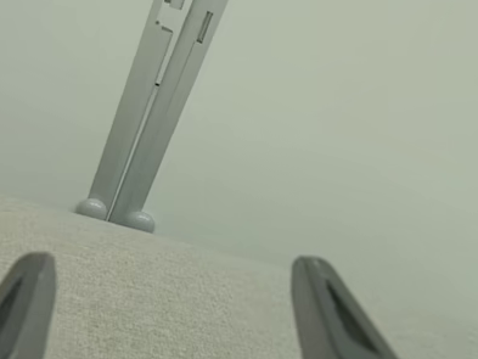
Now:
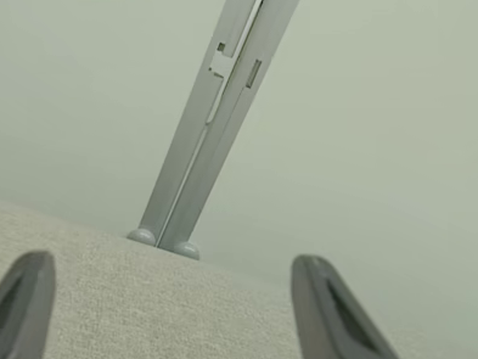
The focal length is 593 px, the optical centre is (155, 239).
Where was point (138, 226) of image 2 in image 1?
[87, 197]
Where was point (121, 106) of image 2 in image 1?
[61, 66]
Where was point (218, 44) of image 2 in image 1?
out of view
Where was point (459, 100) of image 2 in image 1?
[420, 51]
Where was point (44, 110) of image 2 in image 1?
out of view
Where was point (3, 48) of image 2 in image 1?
out of view
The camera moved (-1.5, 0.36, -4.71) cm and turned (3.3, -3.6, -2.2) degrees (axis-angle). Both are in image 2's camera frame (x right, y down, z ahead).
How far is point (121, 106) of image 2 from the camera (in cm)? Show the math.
Same point in image 1: (61, 66)
Lens distortion: small
Corrected for the turn = (61, 66) rotated by (-3.3, 3.6, 2.2) degrees = (106, 101)
Disparity in x = 106 − 121 = -15 px
Pixels from centre = 106 − 155 = -49 px
Depth = (focal length × move right − pixels from centre × move ahead) / disparity = (593 × (-1.5) − (-49) × (-4.71)) / (-15) = (-889.5 − 230.79) / (-15) = -1120.29 / (-15) = 74.7 cm
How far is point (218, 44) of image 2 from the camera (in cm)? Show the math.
Same point in image 1: out of view, so can't triangulate
Estimated depth ≈ 70.7 cm
